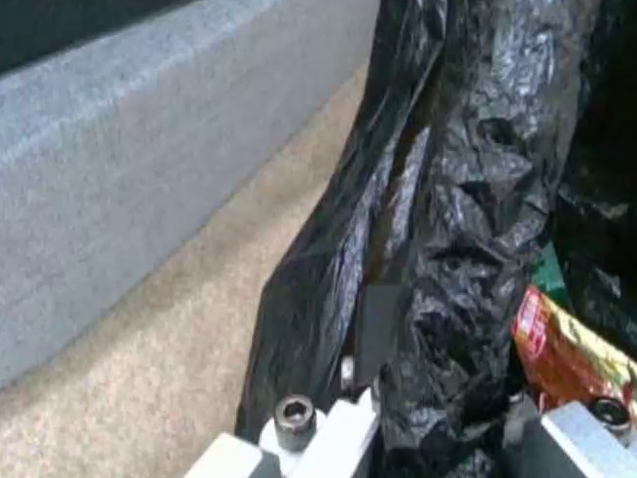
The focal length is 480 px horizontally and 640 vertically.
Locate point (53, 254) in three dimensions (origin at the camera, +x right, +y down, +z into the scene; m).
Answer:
(-0.197, 0.009, 0.382)

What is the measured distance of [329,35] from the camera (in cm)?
53.9

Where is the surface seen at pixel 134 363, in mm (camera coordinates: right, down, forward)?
(-163, 85, 448)

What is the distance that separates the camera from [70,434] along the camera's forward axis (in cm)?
41.4

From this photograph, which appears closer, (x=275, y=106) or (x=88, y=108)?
(x=88, y=108)

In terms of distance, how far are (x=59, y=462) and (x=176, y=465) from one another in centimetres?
8.9

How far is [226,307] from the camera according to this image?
483mm

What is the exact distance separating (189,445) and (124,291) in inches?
5.14

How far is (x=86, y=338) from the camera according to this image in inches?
17.88

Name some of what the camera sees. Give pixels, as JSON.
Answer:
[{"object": "yellow-and-red wrapper", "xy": [590, 371]}]

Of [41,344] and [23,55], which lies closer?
[23,55]

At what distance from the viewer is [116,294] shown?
0.461 metres

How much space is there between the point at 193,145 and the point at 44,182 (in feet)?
0.418

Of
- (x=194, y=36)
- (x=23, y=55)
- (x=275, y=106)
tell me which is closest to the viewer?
(x=23, y=55)

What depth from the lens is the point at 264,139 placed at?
0.543 m

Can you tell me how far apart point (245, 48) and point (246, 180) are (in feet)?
0.469

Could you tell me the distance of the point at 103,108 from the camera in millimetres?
349

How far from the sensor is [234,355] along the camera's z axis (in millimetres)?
459
